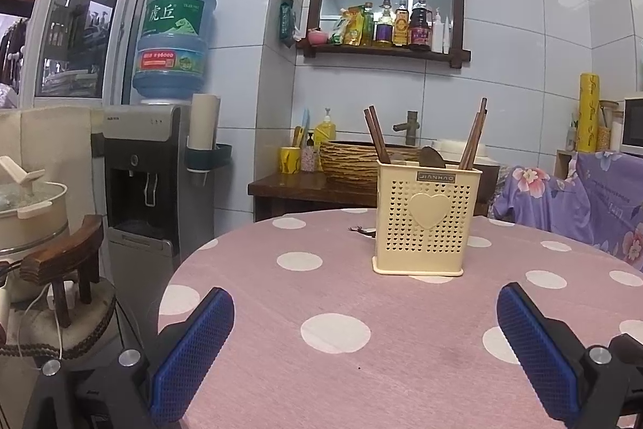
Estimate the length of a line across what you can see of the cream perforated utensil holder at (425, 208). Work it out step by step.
Real size ≈ 13.1 cm
Edge pixels: (377, 216), (469, 222)
Size in the image = √((469 - 377)² + (222 - 216)²) = 92 px
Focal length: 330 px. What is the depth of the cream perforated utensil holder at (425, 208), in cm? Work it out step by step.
Distance = focal length · real size / size in the image = 330 · 13.1 / 92 = 47.0 cm
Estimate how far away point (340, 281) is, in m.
0.421
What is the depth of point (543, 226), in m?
0.932
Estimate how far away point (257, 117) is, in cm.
107.2
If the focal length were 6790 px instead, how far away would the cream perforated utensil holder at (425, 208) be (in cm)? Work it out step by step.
Distance = focal length · real size / size in the image = 6790 · 13.1 / 92 = 966.8 cm
